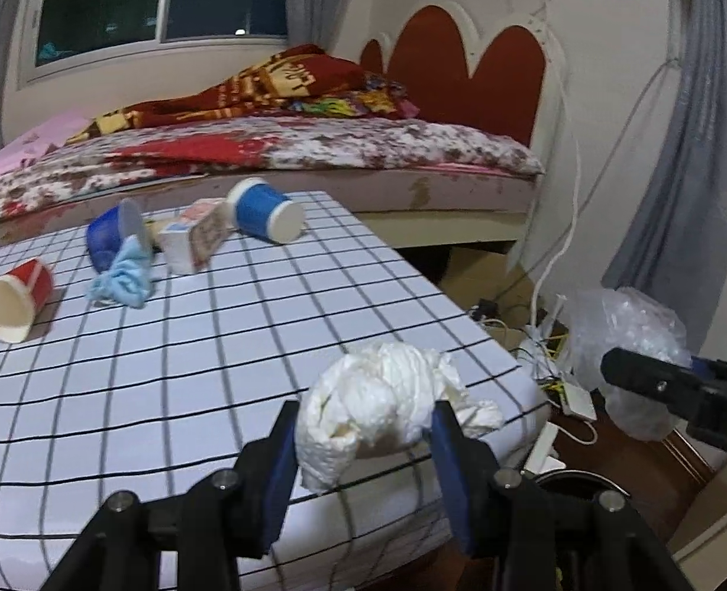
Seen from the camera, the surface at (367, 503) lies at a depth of 6.8 inches.
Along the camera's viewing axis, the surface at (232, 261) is 14.9 inches out.
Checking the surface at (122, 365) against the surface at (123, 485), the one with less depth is the surface at (123, 485).
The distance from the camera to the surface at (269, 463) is 3.3 inches.
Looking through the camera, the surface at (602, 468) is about 25.1 inches away.
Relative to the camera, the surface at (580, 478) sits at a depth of 14.9 inches.
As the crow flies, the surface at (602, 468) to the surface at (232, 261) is 34.0 inches.
